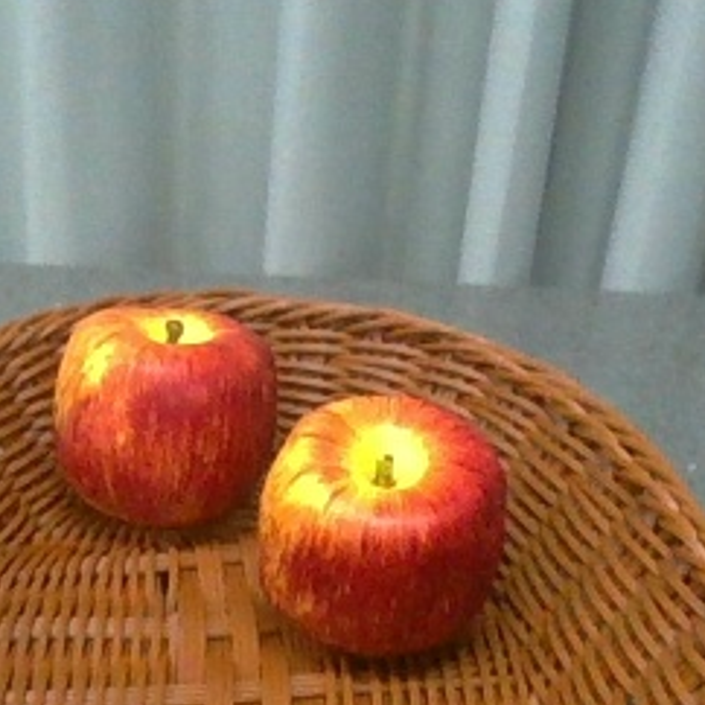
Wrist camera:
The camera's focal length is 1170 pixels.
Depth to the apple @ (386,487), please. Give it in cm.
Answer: 30.1 cm
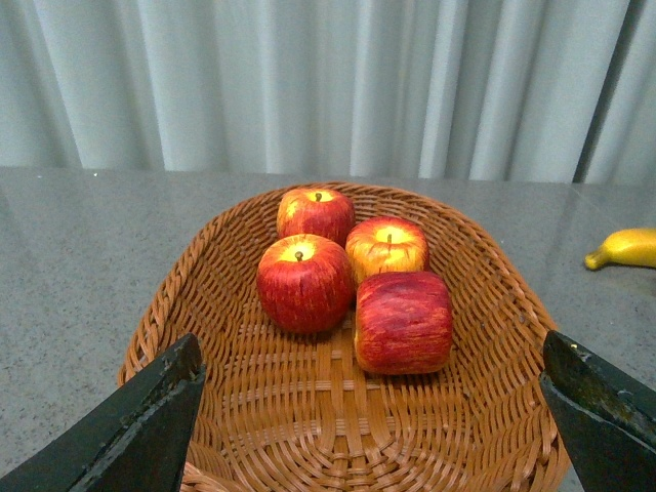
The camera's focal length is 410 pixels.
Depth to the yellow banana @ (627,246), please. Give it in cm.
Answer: 41.3 cm
